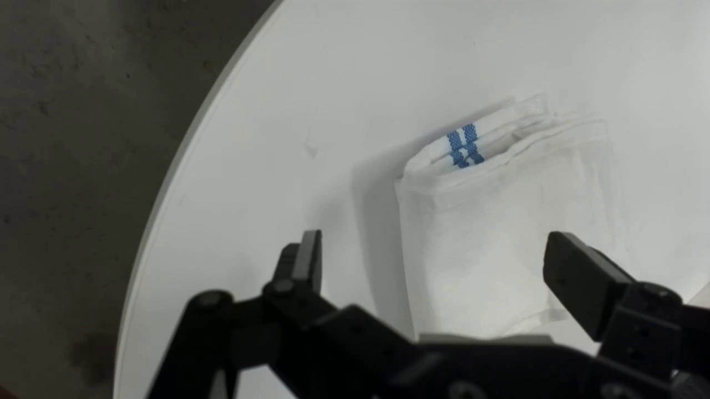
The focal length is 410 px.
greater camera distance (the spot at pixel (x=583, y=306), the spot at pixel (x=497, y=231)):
the spot at pixel (x=497, y=231)
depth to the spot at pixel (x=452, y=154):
257 millimetres
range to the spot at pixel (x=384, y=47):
250 millimetres
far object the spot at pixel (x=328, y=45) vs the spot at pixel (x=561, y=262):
the spot at pixel (x=328, y=45)
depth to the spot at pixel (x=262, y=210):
248 millimetres
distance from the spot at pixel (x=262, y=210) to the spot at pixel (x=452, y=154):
123 millimetres
